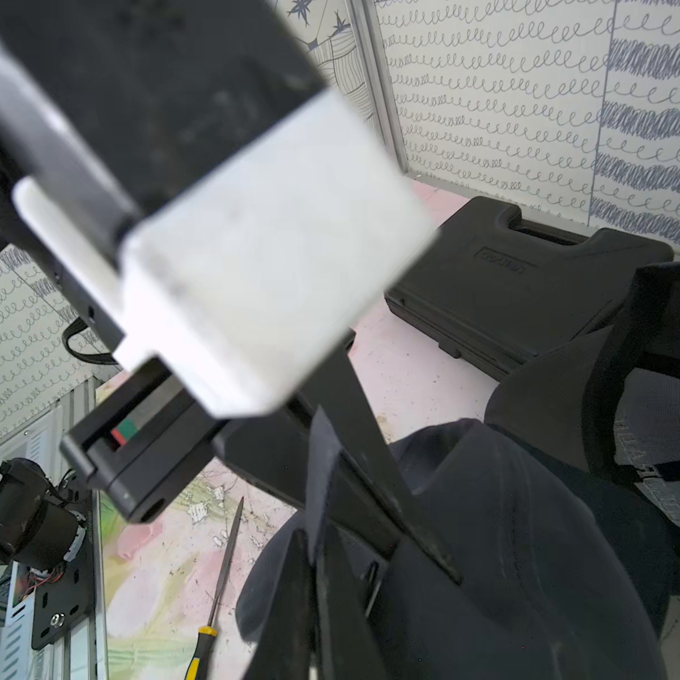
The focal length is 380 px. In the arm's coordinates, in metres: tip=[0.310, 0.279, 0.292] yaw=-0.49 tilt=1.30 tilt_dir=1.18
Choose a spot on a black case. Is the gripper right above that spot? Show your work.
Black case: at (522, 288)
Going straight down, the gripper lands: below the image
Gap right in the image ~ 0.163 m
Gap up in the image ~ 0.284 m
Image right, in the arm's axes = (cos(yaw), sin(yaw)) = (cos(-0.49), sin(-0.49)) = (0.882, -0.471)
Image up, in the arm's axes = (-sin(yaw), cos(yaw)) = (0.471, 0.882)
Move = gap right * image right + gap up * image up = 0.163 * (0.882, -0.471) + 0.284 * (0.471, 0.882) = (0.278, 0.174) m
Target = tip + move = (0.310, 0.279) + (0.278, 0.174) = (0.588, 0.453) m
Distance to move = sqrt(0.278**2 + 0.174**2) = 0.328 m
Lined up (within 0.02 m)? 0.328 >= 0.02, so no
